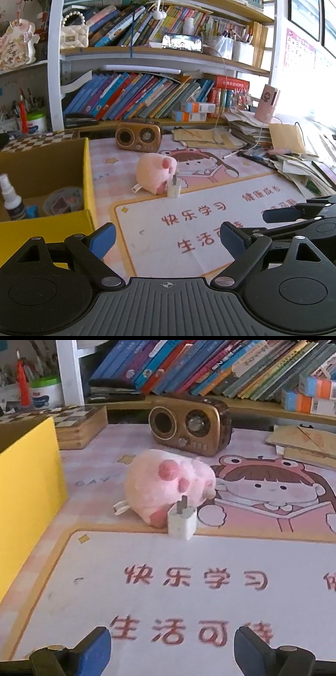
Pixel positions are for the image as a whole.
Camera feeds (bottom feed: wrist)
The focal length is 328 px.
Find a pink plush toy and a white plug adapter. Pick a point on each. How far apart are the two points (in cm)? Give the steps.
Pink plush toy: pixel (168, 486), depth ≈ 34.0 cm
White plug adapter: pixel (182, 521), depth ≈ 33.9 cm
Gap in the image plane ≈ 4.0 cm
Depth gap = 34.0 − 33.9 = 0.1 cm
Straight-line distance = √(gap in the image plane² + depth gap²) = √(4.0² + 0.1²) = 4.0 cm
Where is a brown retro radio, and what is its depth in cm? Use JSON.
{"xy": [190, 424], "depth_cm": 48.5}
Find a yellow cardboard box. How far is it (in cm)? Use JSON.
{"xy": [8, 493], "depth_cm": 28.8}
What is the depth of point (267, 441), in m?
0.56
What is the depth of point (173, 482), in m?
0.34
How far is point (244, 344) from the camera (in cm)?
58.2
